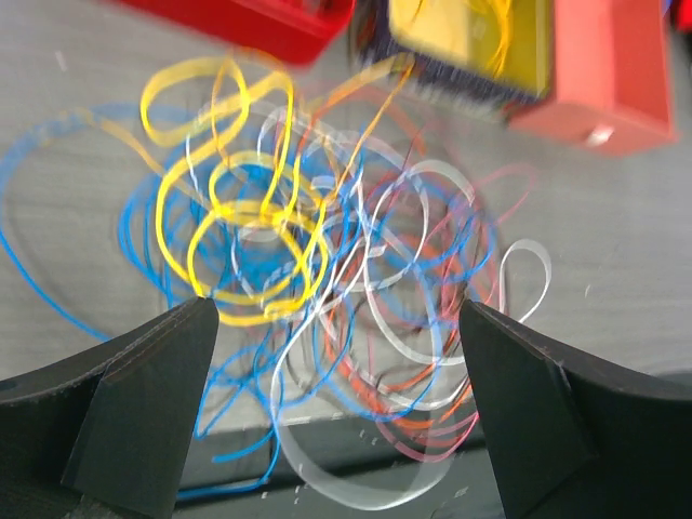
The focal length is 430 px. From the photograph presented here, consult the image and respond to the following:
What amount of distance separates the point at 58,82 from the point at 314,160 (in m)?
0.16

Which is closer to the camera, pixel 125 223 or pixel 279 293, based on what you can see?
pixel 125 223

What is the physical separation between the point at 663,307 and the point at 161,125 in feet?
1.89

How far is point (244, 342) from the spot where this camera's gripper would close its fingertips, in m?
0.14

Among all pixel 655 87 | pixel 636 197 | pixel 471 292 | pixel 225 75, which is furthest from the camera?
pixel 636 197

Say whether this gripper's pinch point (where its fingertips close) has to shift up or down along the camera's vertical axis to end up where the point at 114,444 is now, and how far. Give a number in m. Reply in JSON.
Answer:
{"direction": "down", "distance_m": 0.018}

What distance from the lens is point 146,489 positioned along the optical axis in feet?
0.32

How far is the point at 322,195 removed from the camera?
0.30m

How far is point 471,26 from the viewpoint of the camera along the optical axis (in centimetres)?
39.2

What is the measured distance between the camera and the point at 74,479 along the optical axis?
71 millimetres

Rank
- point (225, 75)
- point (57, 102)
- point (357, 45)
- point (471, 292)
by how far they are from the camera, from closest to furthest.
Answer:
point (57, 102)
point (225, 75)
point (357, 45)
point (471, 292)

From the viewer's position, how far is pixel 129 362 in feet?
0.29

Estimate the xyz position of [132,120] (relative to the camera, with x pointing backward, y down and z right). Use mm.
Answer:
(-255, -86, -130)

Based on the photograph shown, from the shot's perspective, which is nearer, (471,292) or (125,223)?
(125,223)

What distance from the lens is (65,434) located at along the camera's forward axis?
0.226ft

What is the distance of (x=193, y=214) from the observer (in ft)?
0.87

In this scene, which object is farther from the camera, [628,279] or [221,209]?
[628,279]

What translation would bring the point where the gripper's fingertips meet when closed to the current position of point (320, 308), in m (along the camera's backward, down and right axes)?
(-0.150, 0.015, -0.015)

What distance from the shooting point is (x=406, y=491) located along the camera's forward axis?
12.61 inches

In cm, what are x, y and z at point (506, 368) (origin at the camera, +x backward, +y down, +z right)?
(-10.9, 2.7, 4.1)

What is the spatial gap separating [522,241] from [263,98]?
0.27 m

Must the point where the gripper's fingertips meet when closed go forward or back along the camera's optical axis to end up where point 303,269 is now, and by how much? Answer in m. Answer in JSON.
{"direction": "forward", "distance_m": 0.125}

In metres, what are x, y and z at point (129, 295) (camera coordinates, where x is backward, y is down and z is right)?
(-0.246, 0.020, -0.127)

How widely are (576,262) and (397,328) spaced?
0.770 feet

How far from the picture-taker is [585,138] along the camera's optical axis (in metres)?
0.43

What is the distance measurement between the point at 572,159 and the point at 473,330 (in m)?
0.40

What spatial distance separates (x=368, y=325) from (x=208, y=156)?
0.16 meters
